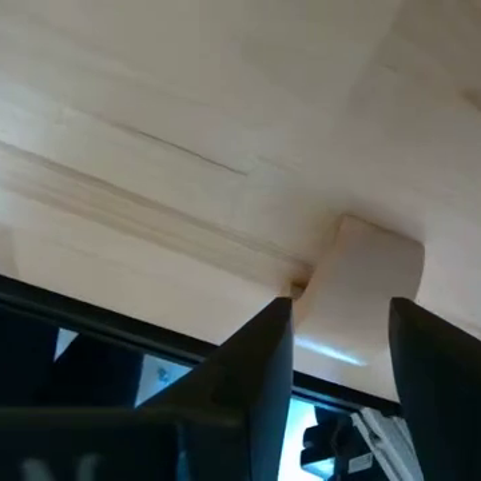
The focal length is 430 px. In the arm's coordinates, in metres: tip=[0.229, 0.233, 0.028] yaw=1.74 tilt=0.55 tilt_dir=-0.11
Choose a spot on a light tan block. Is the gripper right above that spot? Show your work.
Light tan block: at (356, 294)
Where the gripper would land: (362, 192)
Offset right in the image ≈ 0.003 m
Offset up in the image ≈ -0.027 m
Image right, in the arm's axes = (cos(yaw), sin(yaw)) = (cos(1.74), sin(1.74)) = (-0.168, 0.986)
Image up, in the arm's axes = (-sin(yaw), cos(yaw)) = (-0.986, -0.168)
Move = offset right · image right + offset up · image up = 0.003 · (-0.168, 0.986) + (-0.027) · (-0.986, -0.168) = (0.026, 0.007) m
Goal = tip + move = (0.229, 0.233) + (0.026, 0.007) = (0.255, 0.240) m
Length of the move = √(0.026² + 0.007²) = 0.027 m
Lined up (within 0.02 m)? 0.027 ≥ 0.02, so no
